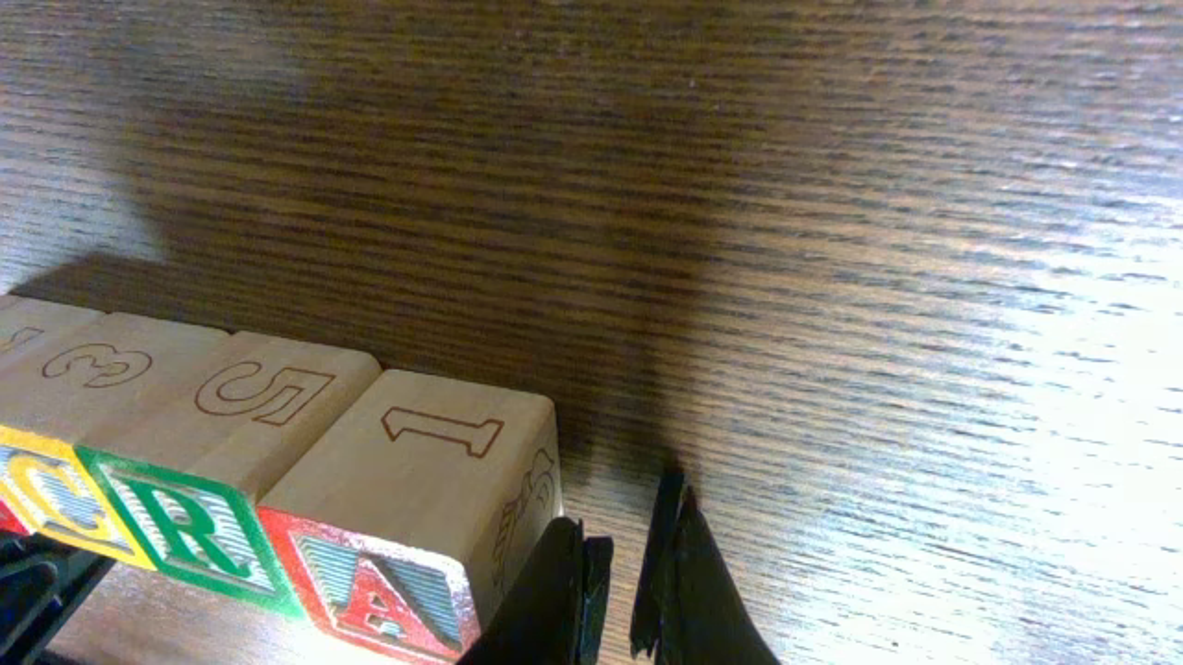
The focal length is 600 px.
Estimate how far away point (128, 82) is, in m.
0.085
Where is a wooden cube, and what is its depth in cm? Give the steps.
Position in the image: (87, 379)
Opposite edges: (55, 535), (125, 315)
Size in pixels = √((125 - 55)² + (535 - 315)²) = 231 px
Actual size ≈ 3.9 cm
Distance = focal length · actual size / size in pixels = 600 · 3.9 / 231 = 10.1 cm
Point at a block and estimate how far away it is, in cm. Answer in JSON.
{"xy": [409, 514], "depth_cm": 7.5}
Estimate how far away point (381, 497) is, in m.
0.076
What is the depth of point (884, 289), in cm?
6.8
